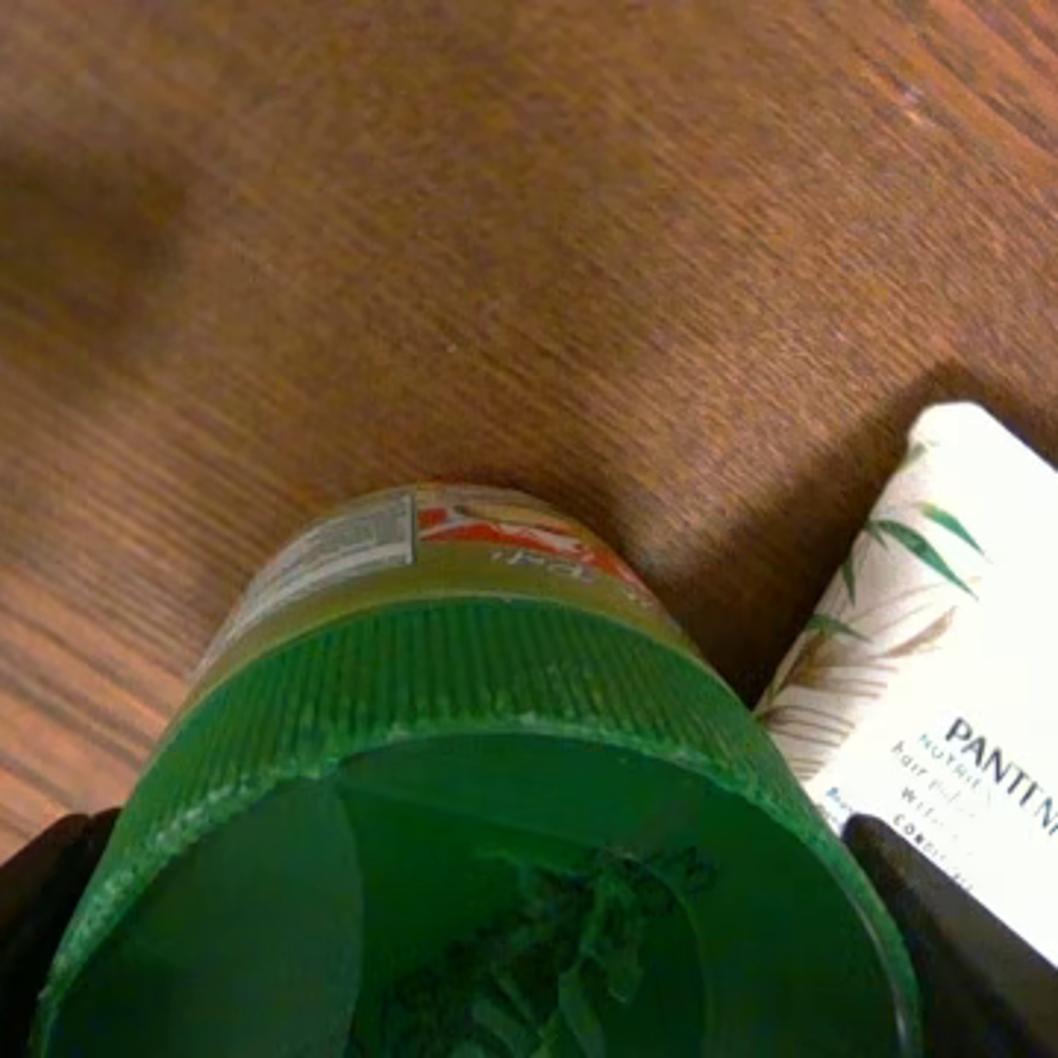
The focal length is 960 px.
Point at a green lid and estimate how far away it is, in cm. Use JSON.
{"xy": [474, 850], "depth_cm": 10.7}
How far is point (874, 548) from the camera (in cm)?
13.6
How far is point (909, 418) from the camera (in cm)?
14.5
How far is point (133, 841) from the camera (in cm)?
7.0
